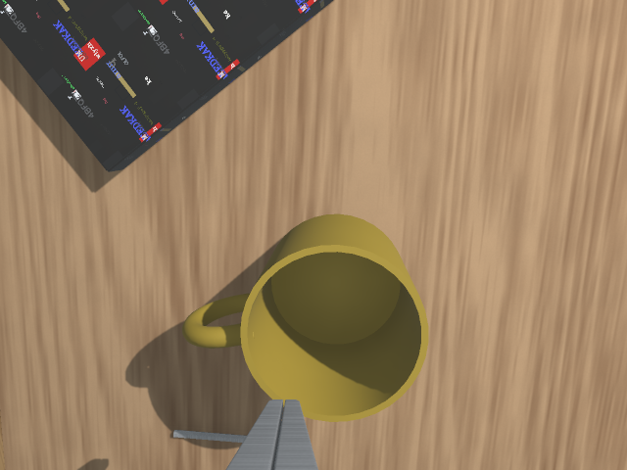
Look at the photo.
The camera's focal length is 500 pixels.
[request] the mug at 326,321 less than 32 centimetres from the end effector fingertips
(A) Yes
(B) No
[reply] (A) Yes
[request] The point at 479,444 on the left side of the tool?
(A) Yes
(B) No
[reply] (B) No
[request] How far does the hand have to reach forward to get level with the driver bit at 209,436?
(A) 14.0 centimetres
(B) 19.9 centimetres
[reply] (A) 14.0 centimetres
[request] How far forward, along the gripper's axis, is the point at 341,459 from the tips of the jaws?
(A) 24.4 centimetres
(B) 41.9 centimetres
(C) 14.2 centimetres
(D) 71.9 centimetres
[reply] (C) 14.2 centimetres
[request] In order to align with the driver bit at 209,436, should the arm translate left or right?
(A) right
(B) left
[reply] (B) left
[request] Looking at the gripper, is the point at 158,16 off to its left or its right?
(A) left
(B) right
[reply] (A) left
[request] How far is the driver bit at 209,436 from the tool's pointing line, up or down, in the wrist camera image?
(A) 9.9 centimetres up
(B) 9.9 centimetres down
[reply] (B) 9.9 centimetres down
